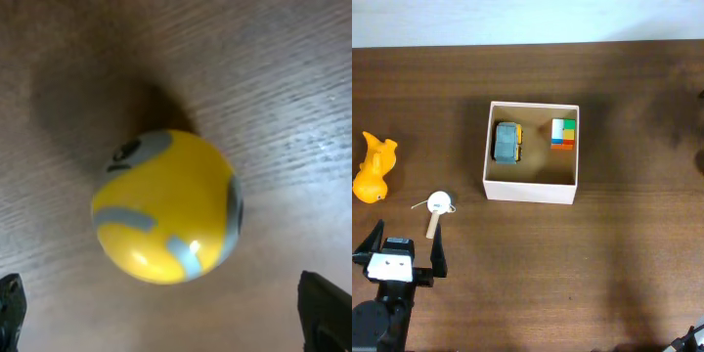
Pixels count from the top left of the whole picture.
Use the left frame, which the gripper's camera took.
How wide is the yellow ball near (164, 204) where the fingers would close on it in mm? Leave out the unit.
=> 50
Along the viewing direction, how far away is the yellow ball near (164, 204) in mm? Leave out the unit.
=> 99
